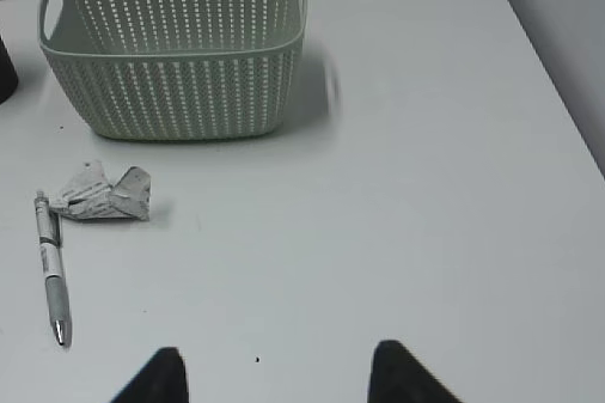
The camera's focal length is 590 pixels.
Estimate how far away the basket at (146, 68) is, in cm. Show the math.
Physical size ≈ 18.5 cm
Edge pixels: (53, 69), (295, 69)
Size in pixels = 295 − 53 = 242 px
Depth = focal length × physical size / size in pixels = 590 × 18.5 / 242 = 45.1 cm
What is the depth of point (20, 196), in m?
0.468
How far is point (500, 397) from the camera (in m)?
0.353
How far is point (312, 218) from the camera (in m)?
0.445
